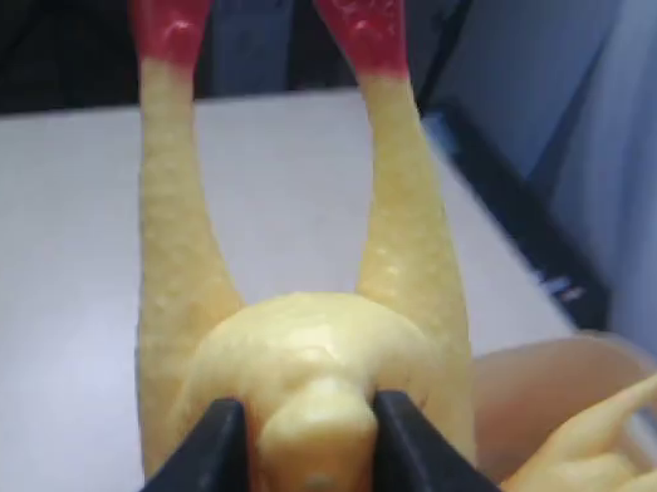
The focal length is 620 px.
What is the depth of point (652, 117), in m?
0.805
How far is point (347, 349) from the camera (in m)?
0.117
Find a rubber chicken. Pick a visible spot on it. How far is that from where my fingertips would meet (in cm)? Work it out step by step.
Where the fingertips would meet: pixel (311, 447), depth ≈ 12.0 cm
Rubber chicken: pixel (307, 358), depth ≈ 11.5 cm
Ahead = object depth - fingertip depth = 11.5 - 12.0 = -0.5 cm
Right of the fingertips ≈ -0.1 cm
Down from the fingertips ≈ -1.8 cm
Total distance = √(ahead² + right² + down²) = √((-0.5)² + (-0.1)² + (-1.8)²) = 1.9 cm
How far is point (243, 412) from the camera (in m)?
0.110
